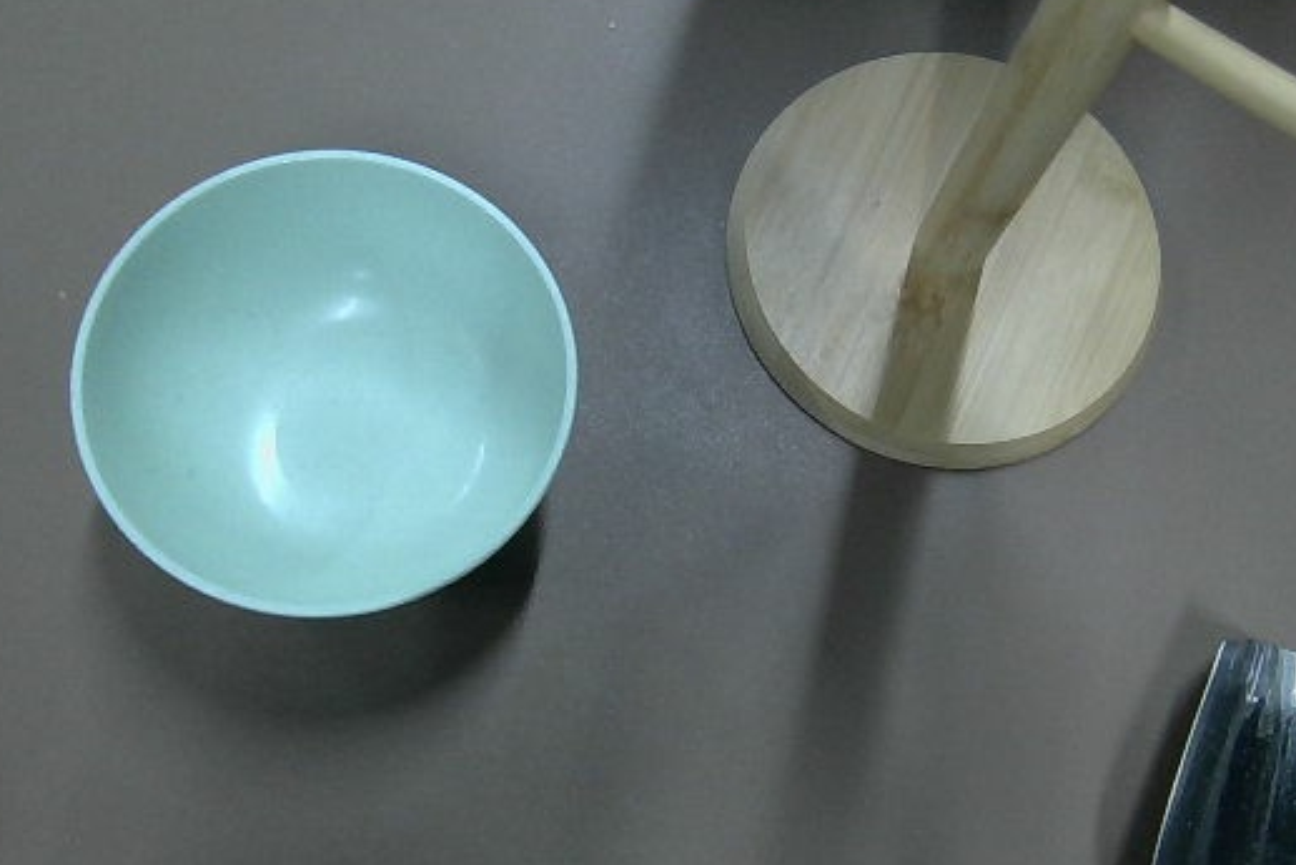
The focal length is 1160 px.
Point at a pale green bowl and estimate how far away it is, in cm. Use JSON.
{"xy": [324, 367], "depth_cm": 36.3}
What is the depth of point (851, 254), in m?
0.386
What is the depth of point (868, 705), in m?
0.364
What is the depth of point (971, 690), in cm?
36.7
